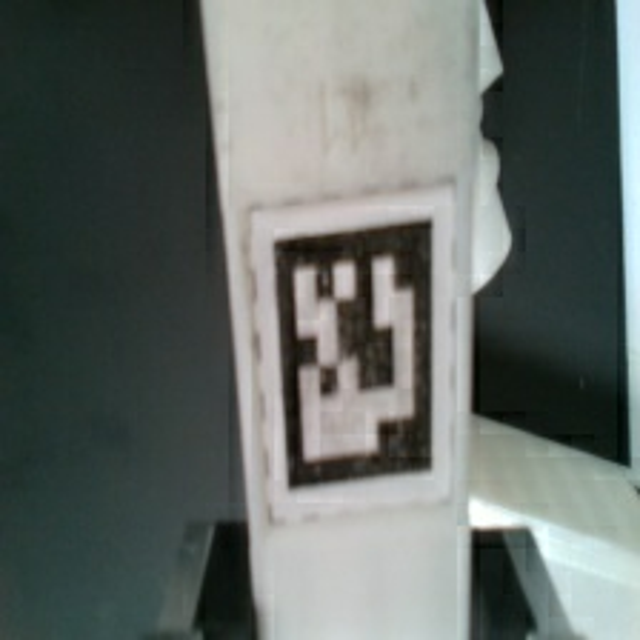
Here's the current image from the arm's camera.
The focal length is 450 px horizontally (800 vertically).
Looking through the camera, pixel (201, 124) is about 14 centimetres away.
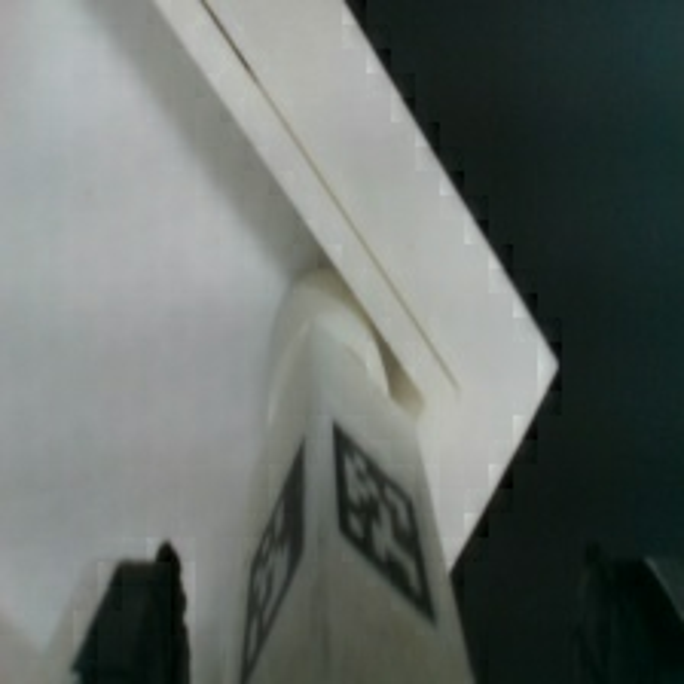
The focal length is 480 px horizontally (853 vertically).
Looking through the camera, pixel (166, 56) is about 13 centimetres away.
